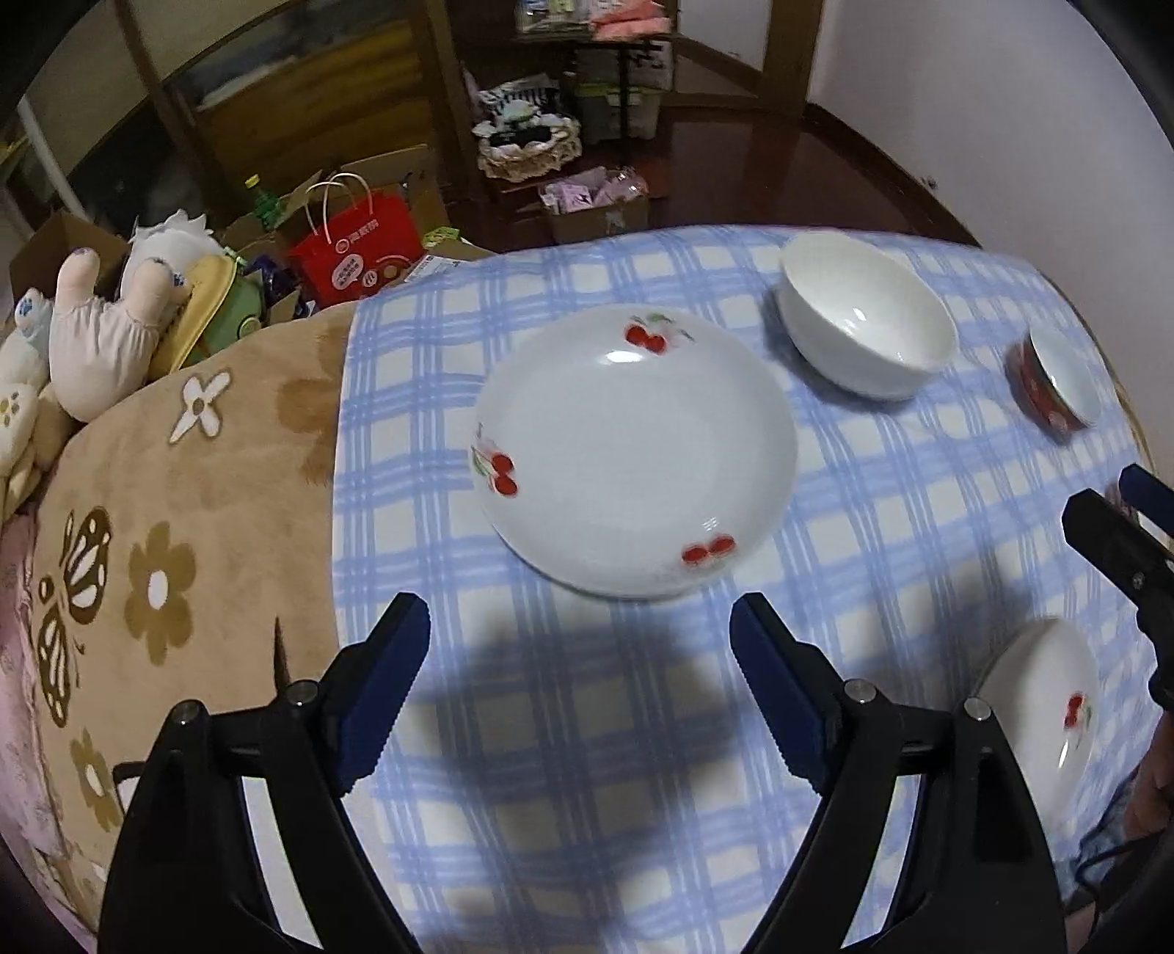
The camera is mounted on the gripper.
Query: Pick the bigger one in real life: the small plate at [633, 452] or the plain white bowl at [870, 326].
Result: small plate
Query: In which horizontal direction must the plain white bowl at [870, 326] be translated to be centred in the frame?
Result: left
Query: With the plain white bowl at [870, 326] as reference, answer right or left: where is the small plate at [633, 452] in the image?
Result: left
